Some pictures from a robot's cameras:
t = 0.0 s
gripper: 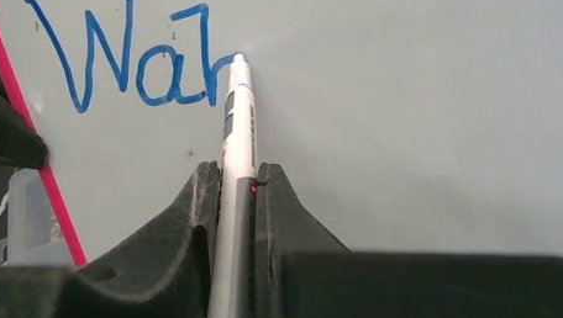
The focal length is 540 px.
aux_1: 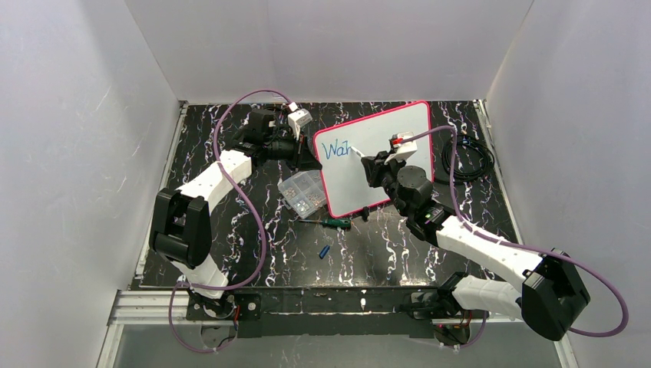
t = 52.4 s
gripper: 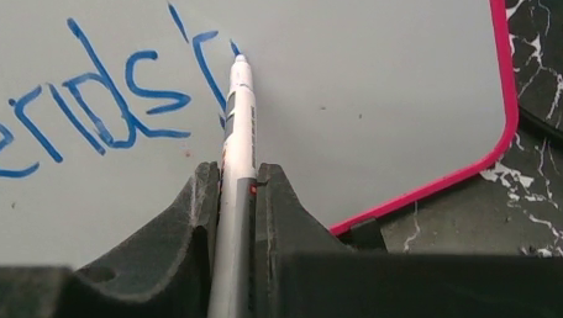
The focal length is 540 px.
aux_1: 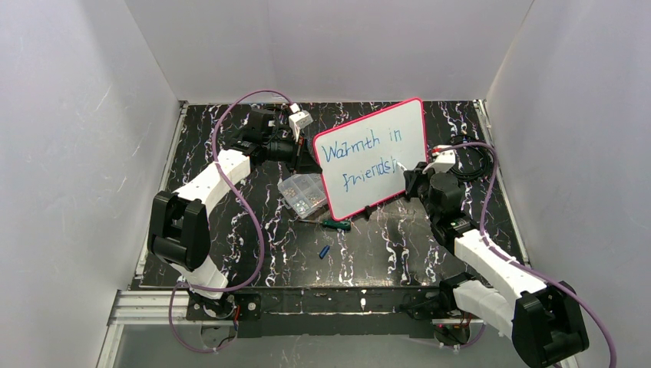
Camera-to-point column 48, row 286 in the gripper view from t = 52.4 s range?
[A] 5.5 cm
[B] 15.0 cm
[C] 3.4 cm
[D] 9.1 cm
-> C
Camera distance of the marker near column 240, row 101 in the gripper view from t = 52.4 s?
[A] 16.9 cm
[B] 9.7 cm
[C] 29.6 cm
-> A
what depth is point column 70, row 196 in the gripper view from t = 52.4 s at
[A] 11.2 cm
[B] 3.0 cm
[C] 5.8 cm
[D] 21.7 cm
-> D
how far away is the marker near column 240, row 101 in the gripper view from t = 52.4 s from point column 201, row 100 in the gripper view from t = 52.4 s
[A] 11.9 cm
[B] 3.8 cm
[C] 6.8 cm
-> B
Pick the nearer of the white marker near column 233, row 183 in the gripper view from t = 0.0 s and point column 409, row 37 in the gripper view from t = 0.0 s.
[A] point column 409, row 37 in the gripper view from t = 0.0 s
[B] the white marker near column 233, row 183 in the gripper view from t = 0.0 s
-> B
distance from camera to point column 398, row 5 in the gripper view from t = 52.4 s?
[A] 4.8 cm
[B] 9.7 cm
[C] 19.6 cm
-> C
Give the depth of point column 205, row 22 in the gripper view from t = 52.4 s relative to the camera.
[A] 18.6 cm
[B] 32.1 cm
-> A
